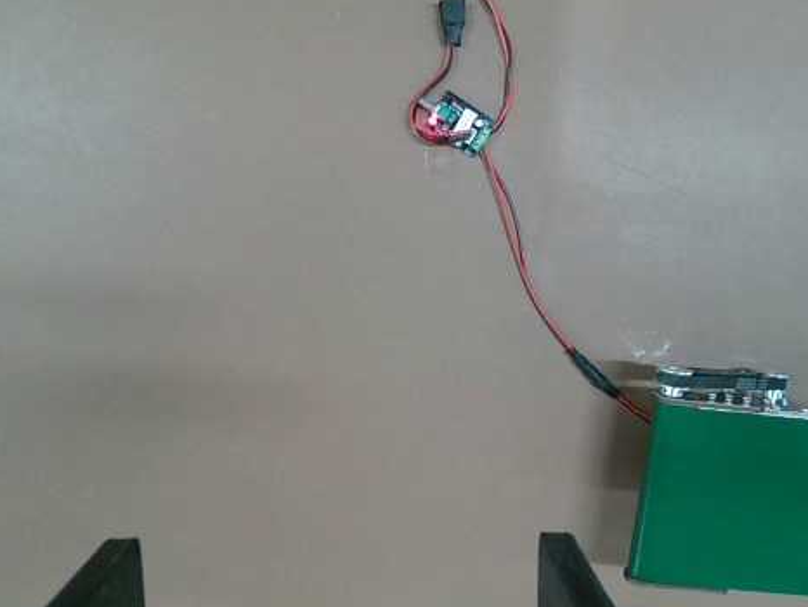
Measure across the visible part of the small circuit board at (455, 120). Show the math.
True span ~ 5.0 cm
Edge pixels: (434, 106), (484, 139)
Apparent span = sqrt((484 - 434)**2 + (139 - 106)**2) = 60 px
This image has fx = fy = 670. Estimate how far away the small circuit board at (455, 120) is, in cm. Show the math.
Depth = focal length * true span / apparent span = 670 * 5.0 / 60 = 55.8 cm
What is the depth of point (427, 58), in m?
0.56
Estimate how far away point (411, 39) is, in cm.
55.4
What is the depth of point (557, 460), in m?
0.60
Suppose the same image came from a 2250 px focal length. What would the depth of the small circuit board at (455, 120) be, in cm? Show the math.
Depth = focal length * true span / apparent span = 2250 * 5.0 / 60 = 187.5 cm
